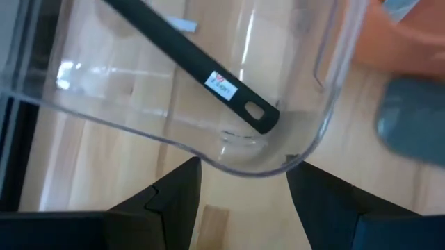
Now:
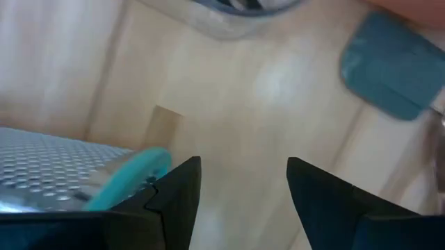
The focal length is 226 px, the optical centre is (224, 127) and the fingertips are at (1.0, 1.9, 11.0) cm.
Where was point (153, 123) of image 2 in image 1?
[204, 222]
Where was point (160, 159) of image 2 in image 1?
out of view
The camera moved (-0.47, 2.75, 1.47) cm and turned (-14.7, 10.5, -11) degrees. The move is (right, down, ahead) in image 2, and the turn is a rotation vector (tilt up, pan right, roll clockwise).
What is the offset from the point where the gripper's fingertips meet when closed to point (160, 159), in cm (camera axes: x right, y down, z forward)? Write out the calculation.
Same point in image 1: out of view, so can't triangulate
Estimated depth ≈ 15.5 cm
Right of the camera = (x - centre x) · depth / focal length = (160 - 224) · 15.5 / 226 = -4.4 cm
Down from the camera = (y - centre y) · depth / focal length = (159 - 127) · 15.5 / 226 = 2.2 cm
From the fingertips = (right, down, depth) - fingertips = (-4.4, 2.2, 15.5) - (1.0, 1.9, 11.0) = (-5.4, 0.3, 4.5) cm
Between the fingers? no
